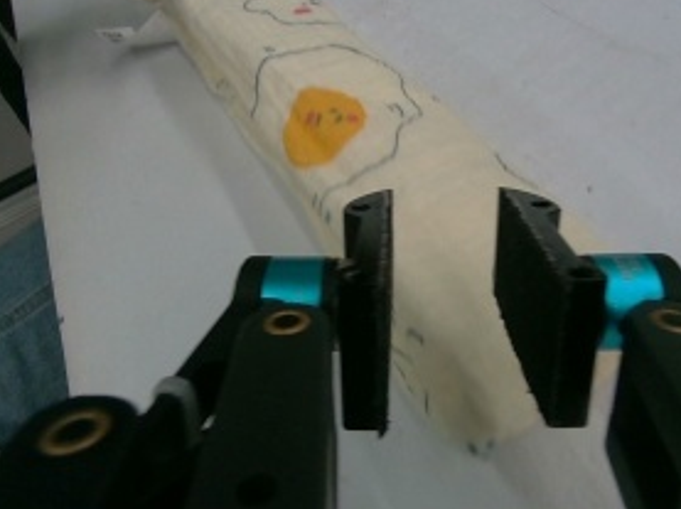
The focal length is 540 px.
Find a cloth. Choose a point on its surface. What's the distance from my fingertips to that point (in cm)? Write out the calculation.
Where the fingertips would meet: at (432, 247), depth ≈ 11.2 cm
Cloth: at (357, 136), depth ≈ 20.1 cm
Ahead = object depth - fingertip depth = 20.1 - 11.2 = 8.9 cm
Right of the fingertips ≈ -2.1 cm
Down from the fingertips ≈ -3.6 cm
Straight-line distance = √(ahead² + right² + down²) = √(8.9² + (-2.1)² + (-3.6)²) = 9.8 cm
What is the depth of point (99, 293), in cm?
22.3
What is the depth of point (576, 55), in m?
0.234
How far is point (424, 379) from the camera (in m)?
0.145
